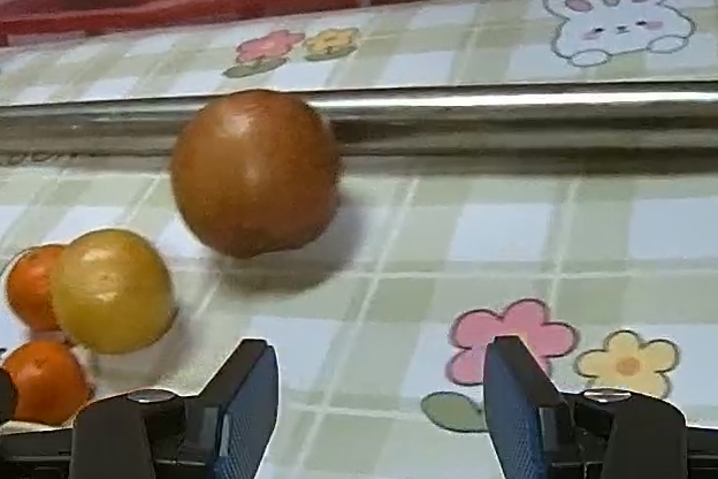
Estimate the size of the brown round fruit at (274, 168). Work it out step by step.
Actual span ≈ 6.4 cm
Edge pixels: (173, 188), (338, 156)
Span in pixels = √((338 − 173)² + (188 − 156)²) = 168 px
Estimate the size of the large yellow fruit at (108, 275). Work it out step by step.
Actual span ≈ 4.5 cm
Edge pixels: (100, 231), (123, 353)
Span in pixels = √((123 − 100)² + (353 − 231)²) = 124 px
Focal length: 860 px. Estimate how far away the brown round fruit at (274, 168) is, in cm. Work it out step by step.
Distance = focal length × actual span / span in pixels = 860 × 6.4 / 168 = 32.8 cm
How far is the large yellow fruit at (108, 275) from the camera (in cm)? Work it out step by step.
Distance = focal length × actual span / span in pixels = 860 × 4.5 / 124 = 31.2 cm
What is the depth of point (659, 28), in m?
0.41
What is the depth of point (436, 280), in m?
0.31
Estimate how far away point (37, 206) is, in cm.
42.0
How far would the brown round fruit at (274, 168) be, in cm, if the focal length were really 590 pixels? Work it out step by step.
Distance = focal length × actual span / span in pixels = 590 × 6.4 / 168 = 22.5 cm
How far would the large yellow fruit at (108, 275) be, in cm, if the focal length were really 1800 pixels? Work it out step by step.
Distance = focal length × actual span / span in pixels = 1800 × 4.5 / 124 = 65.3 cm
